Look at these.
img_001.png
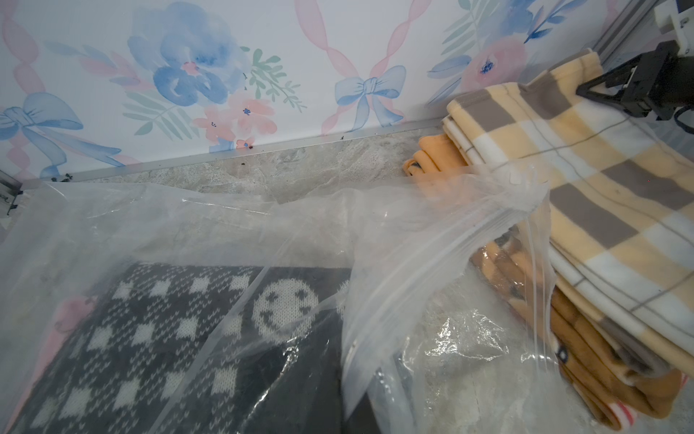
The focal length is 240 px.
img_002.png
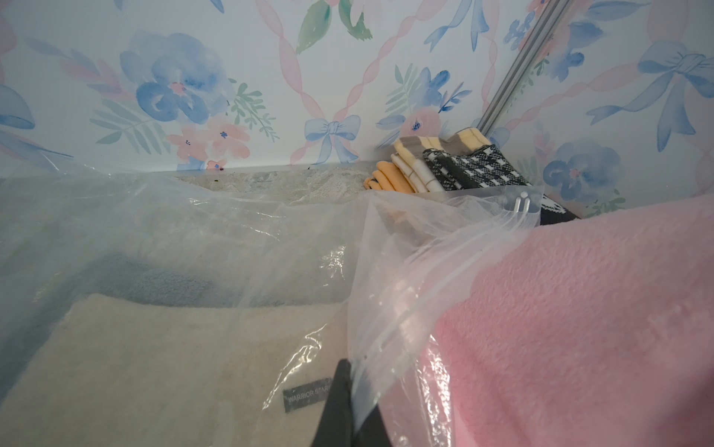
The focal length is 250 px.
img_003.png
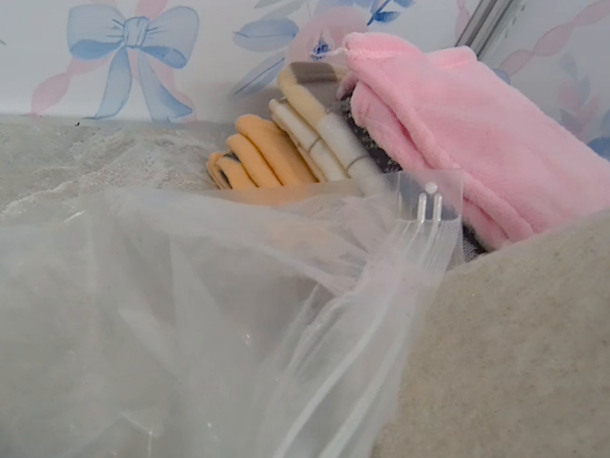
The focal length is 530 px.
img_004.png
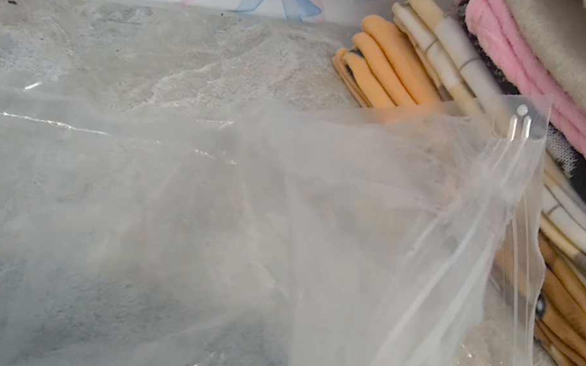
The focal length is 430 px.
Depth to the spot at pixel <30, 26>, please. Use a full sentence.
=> The camera is separated from the spot at pixel <30, 26> by 41.5cm.
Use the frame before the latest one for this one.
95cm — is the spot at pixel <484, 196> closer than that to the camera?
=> Yep.
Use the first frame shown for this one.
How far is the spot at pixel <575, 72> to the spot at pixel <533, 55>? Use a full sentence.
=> The direct distance between the spot at pixel <575, 72> and the spot at pixel <533, 55> works out to 11.4cm.
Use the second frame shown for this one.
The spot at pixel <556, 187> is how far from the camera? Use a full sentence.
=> The z-distance from the camera to the spot at pixel <556, 187> is 66.2cm.
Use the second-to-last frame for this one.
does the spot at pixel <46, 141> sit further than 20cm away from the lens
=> Yep.
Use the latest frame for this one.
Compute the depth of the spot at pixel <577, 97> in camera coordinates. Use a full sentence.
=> The depth of the spot at pixel <577, 97> is 35.1cm.
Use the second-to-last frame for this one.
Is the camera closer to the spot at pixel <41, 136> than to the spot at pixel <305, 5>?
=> Yep.
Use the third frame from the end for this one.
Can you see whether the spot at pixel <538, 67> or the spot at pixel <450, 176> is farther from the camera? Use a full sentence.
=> Of the spot at pixel <538, 67> and the spot at pixel <450, 176>, the one farther from the camera is the spot at pixel <538, 67>.
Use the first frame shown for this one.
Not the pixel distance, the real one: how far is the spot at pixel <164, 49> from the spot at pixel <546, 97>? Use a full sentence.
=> In the real scene, the spot at pixel <164, 49> and the spot at pixel <546, 97> are separated by 62.8cm, point to point.
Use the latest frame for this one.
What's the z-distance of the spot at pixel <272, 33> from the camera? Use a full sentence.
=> The spot at pixel <272, 33> sits 54.2cm from the camera.
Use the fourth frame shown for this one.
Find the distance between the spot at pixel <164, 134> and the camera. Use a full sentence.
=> The distance between the lens and the spot at pixel <164, 134> is 37.9cm.
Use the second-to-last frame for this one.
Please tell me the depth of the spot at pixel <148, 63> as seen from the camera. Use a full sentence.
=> Relative to the camera, the spot at pixel <148, 63> sits at a depth of 59.0cm.
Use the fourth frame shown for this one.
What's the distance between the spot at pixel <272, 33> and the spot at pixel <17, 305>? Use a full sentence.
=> The segment joining the spot at pixel <272, 33> and the spot at pixel <17, 305> has a length of 39.1cm.
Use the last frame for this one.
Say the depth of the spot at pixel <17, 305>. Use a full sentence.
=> In camera coordinates, the spot at pixel <17, 305> has a depth of 25.5cm.
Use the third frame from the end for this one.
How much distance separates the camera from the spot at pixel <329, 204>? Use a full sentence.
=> The estimated depth of the spot at pixel <329, 204> from the camera is 52.6cm.
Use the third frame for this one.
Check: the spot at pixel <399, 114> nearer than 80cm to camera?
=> Yep.
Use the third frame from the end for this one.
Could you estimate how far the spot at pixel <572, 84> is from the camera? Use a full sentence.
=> The spot at pixel <572, 84> lies at roughly 60.3cm from the camera.
